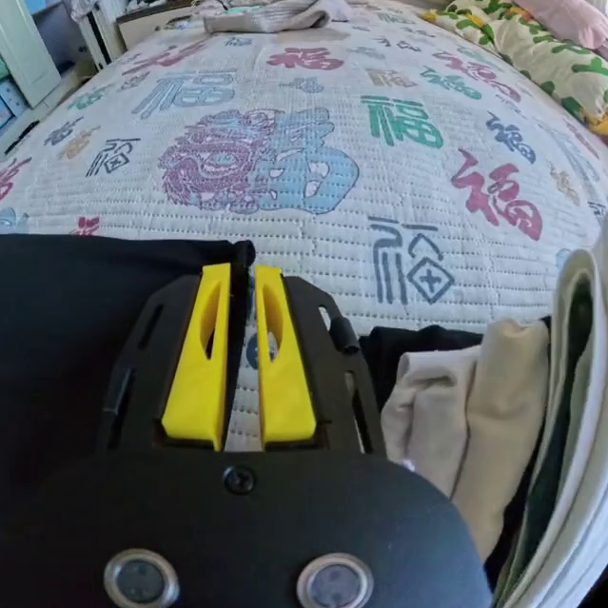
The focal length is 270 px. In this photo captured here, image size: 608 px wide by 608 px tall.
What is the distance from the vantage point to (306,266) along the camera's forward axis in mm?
190

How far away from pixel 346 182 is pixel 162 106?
11.30 inches

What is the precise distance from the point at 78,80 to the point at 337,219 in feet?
9.114

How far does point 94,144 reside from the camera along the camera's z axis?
0.235m

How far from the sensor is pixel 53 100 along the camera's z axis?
1.049 m

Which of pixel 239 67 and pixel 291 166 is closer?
pixel 291 166

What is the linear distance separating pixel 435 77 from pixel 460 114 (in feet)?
0.439

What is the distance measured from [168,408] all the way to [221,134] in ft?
0.927

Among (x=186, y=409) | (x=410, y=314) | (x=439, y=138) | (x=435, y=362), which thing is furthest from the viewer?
(x=439, y=138)

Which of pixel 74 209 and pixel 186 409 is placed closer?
pixel 186 409

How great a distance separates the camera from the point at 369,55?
14.20 inches

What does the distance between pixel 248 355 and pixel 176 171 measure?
190mm

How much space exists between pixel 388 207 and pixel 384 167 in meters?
0.050

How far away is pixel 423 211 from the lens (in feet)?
0.713

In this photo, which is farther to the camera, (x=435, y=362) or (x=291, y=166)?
(x=291, y=166)

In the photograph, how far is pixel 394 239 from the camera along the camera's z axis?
205 millimetres

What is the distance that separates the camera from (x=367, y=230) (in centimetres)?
20.5

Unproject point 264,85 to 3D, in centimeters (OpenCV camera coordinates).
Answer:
(-4.0, -30.6, 29.6)

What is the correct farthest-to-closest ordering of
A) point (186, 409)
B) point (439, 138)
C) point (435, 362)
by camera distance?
point (439, 138), point (435, 362), point (186, 409)

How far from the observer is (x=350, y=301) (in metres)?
0.183

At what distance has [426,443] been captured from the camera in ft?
0.351

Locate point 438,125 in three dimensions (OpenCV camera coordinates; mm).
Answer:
(182, -212, 274)

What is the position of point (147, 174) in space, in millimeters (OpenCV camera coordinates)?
(-151, -128, 213)
